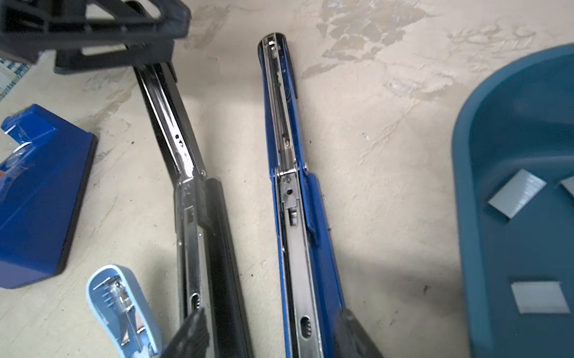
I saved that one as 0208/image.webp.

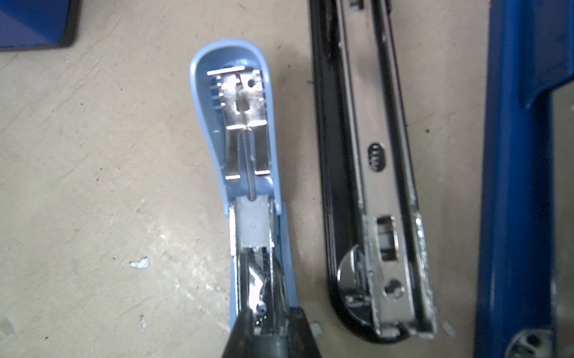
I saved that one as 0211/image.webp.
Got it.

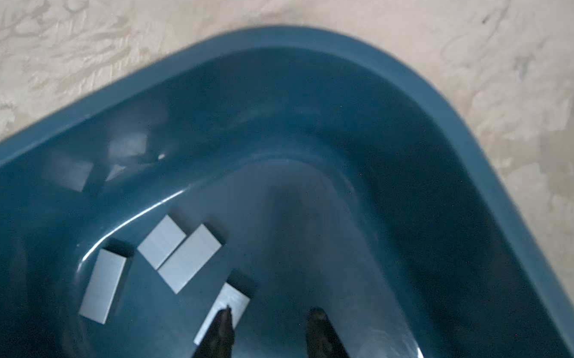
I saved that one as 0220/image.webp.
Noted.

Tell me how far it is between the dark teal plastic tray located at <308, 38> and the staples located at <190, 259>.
I get 9.4 cm.

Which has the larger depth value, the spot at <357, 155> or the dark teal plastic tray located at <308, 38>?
The farther one is the spot at <357, 155>.

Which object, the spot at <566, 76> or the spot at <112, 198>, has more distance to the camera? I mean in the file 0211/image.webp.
The farther one is the spot at <112, 198>.

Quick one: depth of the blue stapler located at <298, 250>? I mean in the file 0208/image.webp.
Close to 16.4 cm.

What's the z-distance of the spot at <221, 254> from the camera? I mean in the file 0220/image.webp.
It's 12.5 cm away.

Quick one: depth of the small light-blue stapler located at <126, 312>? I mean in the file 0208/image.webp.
18.5 cm, roughly.

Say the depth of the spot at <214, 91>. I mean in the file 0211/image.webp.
Somewhere near 9.6 cm.

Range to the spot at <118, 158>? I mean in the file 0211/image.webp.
The depth is 13.8 cm.

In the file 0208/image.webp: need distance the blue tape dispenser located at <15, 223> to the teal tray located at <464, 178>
Best guess: 30.3 cm.

